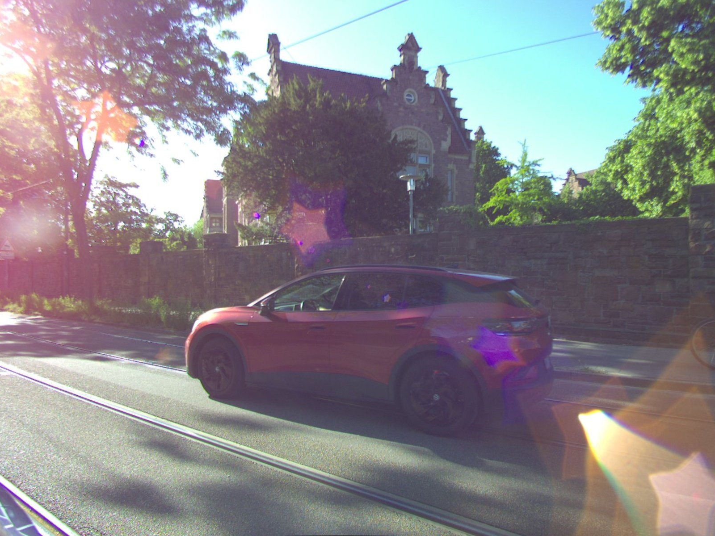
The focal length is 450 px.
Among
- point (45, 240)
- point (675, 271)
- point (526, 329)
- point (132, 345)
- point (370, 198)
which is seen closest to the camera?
point (526, 329)

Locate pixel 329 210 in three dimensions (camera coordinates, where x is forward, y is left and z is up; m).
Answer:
(21.89, 1.37, 2.75)

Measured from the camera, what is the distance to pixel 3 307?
20.0 metres

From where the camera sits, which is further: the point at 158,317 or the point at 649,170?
the point at 649,170

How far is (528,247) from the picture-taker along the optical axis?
9.58 m

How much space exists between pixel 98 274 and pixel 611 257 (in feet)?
72.2

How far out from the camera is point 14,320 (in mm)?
15696

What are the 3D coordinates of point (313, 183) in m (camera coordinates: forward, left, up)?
(18.09, 1.80, 3.34)

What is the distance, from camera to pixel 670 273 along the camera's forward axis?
811cm

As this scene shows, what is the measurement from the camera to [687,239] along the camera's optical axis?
26.2 feet

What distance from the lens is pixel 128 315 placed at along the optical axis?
13.1 meters

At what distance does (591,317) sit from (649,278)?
224 inches

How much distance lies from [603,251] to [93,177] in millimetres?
15259

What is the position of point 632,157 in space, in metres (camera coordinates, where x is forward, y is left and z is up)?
(16.68, -10.08, 3.97)

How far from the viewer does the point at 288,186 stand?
18.4 meters

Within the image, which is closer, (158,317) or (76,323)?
(158,317)

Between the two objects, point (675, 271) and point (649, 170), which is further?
point (649, 170)

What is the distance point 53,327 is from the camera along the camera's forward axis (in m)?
13.4

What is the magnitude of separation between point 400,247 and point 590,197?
7032cm

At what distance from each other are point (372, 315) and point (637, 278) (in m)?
6.37

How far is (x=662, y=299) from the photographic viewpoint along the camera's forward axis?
8189 millimetres

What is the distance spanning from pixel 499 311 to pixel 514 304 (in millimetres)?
154

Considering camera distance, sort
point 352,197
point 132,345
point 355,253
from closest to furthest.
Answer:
1. point 132,345
2. point 355,253
3. point 352,197
